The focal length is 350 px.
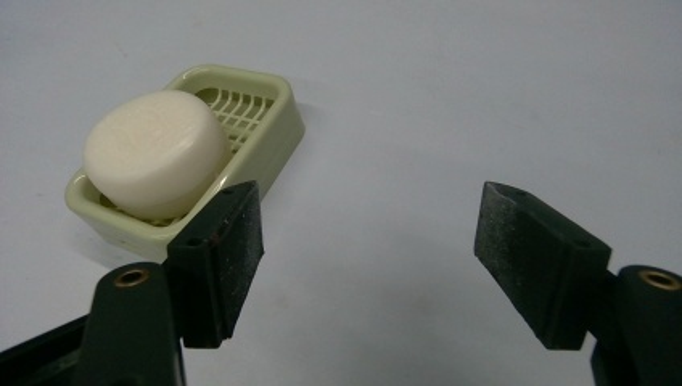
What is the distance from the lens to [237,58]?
0.947ft

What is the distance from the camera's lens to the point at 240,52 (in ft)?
0.966

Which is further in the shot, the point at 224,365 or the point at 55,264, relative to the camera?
the point at 55,264

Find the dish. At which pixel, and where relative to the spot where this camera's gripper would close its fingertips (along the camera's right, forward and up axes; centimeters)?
(261, 135), offset (-5.1, 7.3, 3.7)

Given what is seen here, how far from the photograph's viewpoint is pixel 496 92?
0.232 meters

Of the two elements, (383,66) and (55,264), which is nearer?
(55,264)

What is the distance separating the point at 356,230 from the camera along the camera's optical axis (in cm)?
18.3

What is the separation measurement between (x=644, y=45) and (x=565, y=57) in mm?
54

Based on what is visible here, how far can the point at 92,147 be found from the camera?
166mm

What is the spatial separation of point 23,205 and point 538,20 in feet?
1.274

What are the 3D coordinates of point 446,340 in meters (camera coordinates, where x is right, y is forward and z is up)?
(0.045, 0.148, -0.063)

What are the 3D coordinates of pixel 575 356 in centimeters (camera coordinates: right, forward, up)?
(9.5, 14.0, -6.6)

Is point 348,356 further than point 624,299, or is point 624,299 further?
point 348,356

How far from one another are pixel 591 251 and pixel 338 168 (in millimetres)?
153

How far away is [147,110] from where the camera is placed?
174mm

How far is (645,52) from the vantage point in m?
0.239

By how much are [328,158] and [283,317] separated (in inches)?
3.79

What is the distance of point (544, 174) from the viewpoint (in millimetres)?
191
